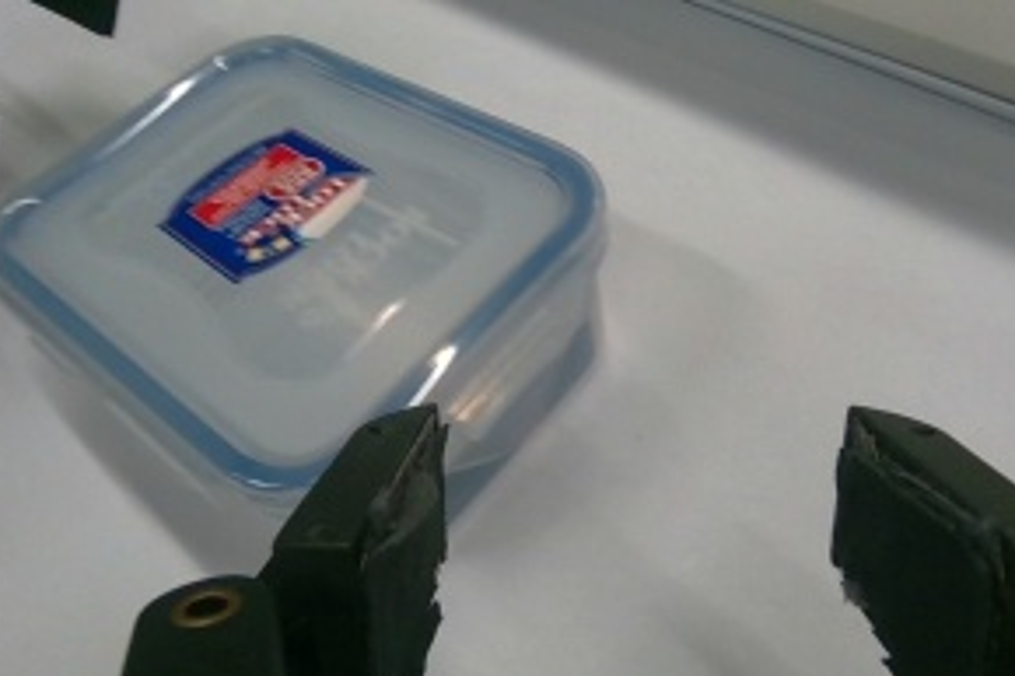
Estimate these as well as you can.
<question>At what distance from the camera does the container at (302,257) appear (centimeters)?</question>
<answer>14.6 cm</answer>
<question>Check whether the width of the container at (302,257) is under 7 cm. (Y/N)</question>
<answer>N</answer>
